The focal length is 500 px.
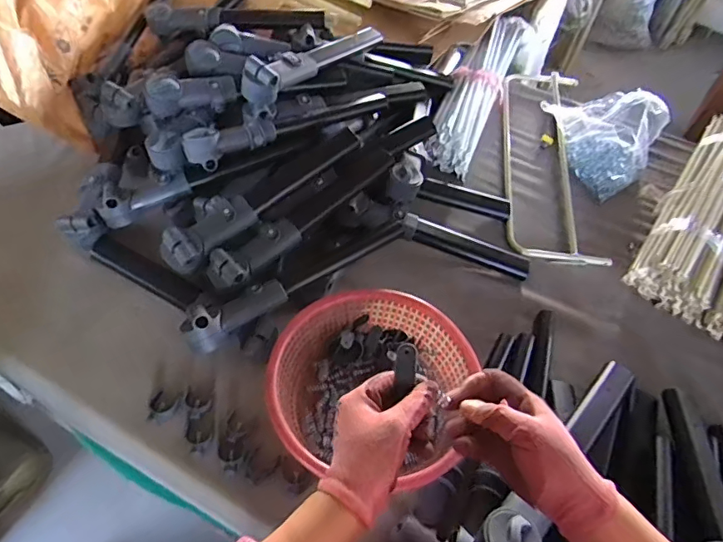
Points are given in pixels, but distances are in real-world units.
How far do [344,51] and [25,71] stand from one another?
62.2 centimetres

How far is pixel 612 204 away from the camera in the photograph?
1136 mm

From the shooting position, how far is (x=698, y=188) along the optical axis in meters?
1.029

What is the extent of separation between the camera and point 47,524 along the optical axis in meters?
1.267

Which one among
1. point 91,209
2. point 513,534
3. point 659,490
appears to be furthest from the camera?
point 91,209

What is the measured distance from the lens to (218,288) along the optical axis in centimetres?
80.6

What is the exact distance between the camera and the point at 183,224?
0.909 meters

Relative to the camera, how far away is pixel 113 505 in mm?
1332

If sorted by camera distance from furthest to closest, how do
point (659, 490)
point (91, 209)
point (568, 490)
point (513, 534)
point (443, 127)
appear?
point (443, 127) > point (91, 209) > point (659, 490) > point (513, 534) > point (568, 490)

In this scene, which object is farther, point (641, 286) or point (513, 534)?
point (641, 286)

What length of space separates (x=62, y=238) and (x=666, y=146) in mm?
1343

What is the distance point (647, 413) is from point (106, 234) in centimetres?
94.4

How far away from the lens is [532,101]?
131.1cm

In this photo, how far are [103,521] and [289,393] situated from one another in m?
0.940

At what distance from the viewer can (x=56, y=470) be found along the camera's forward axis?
131.3 cm

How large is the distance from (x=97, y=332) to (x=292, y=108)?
53.7cm

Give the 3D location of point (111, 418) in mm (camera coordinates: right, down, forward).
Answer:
(-371, 219, 738)

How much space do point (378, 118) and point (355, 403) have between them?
773 mm

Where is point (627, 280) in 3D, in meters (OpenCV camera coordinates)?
(0.510, 0.018, 0.953)

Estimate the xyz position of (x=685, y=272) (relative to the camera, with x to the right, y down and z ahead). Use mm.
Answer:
(628, 2, 963)

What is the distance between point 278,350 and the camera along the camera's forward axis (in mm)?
723

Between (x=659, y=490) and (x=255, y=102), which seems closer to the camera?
(x=659, y=490)
